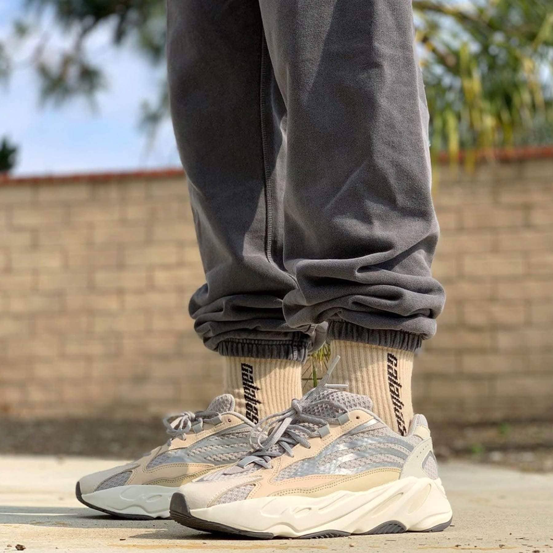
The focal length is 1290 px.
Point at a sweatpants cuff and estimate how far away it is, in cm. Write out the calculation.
Pixel: (373, 336)
Opposite edges: (329, 328), (421, 343)
Size in pixels = √((421 − 329)² + (343 − 328)²) = 93 px
Real size ≈ 10.2 cm
Distance from the camera = focal length × real size / size in pixels = 1290 × 10.2 / 93 = 141.5 cm
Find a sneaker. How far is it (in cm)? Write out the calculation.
Pixel: (323, 476)
Opposite edges: (172, 496), (436, 463)
Size in pixels = √((436 − 172)² + (496 − 463)²) = 266 px
Real size ≈ 28.4 cm
Distance from the camera = focal length × real size / size in pixels = 1290 × 28.4 / 266 = 137.7 cm
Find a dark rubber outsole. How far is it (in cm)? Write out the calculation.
Pixel: (218, 528)
Opposite edges: (171, 517), (448, 526)
Size in pixels = √((448 − 171)² + (526 − 517)²) = 277 px
Real size ≈ 28.3 cm
Distance from the camera = focal length × real size / size in pixels = 1290 × 28.3 / 277 = 131.8 cm
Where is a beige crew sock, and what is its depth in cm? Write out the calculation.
Pixel: (378, 378)
Opposite edges: (341, 340), (412, 418)
Size in pixels = √((412 − 341)² + (418 − 340)²) = 105 px
Real size ≈ 11.8 cm
Distance from the camera = focal length × real size / size in pixels = 1290 × 11.8 / 105 = 145.0 cm
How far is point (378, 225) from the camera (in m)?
1.39
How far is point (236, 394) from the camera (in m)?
1.63
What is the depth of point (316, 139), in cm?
141.8
